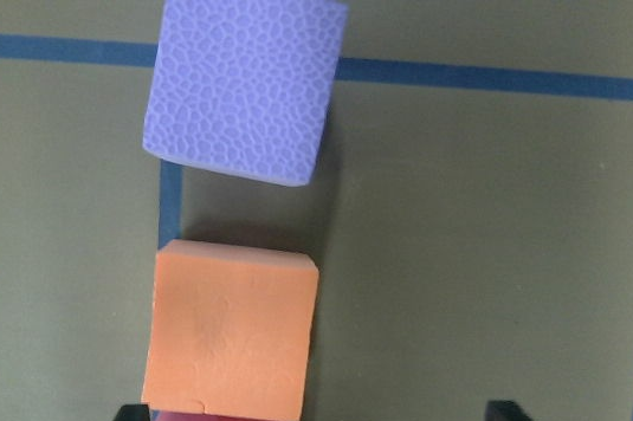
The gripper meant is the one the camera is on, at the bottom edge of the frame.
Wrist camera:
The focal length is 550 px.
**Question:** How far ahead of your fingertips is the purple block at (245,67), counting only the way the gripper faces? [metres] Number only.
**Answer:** 0.045

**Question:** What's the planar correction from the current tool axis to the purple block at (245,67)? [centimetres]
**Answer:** left 2.3; up 10.2

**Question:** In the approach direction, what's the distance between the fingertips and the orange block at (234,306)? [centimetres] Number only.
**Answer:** 4.7

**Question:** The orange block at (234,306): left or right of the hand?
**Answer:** left

